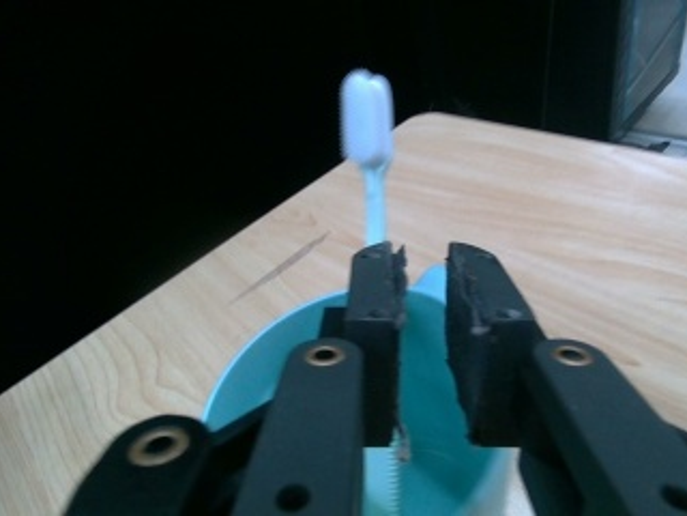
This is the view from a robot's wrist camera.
Which lies at a shorter distance from the camera: the cup at pixel column 252, row 392 or the surface at column 630, row 61?
A) the cup at pixel column 252, row 392
B) the surface at column 630, row 61
=> A) the cup at pixel column 252, row 392
Determine whether the surface at column 471, row 50 is located at a distance greater than 20 inches from the camera.
A) Yes
B) No
=> A) Yes
What distance separates the surface at column 632, row 110 from the camera?
A) 37.6 inches
B) 18.7 inches
C) 26.5 inches
D) 53.3 inches
=> D) 53.3 inches
Which is farther out, the surface at column 662, row 334 or the surface at column 507, row 222?
A) the surface at column 507, row 222
B) the surface at column 662, row 334
=> A) the surface at column 507, row 222
